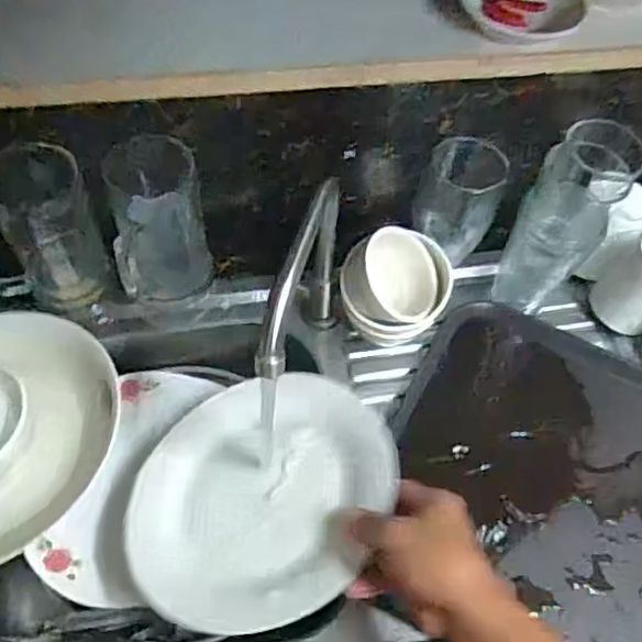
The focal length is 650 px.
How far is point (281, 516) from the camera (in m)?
0.56
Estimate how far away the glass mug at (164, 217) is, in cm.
65.2
